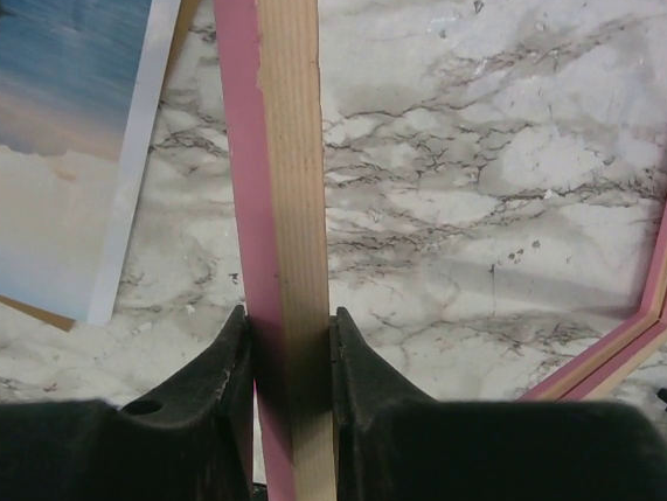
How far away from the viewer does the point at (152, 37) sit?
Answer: From the lens, the point at (152, 37) is about 287 mm away.
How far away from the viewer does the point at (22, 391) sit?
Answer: From the lens, the point at (22, 391) is about 387 mm away.
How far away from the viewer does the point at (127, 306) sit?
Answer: From the lens, the point at (127, 306) is about 357 mm away.
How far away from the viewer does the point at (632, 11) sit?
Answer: From the lens, the point at (632, 11) is about 284 mm away.
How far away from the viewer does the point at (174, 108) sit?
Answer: From the lens, the point at (174, 108) is about 303 mm away.
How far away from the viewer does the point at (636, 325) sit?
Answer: From the lens, the point at (636, 325) is about 339 mm away.
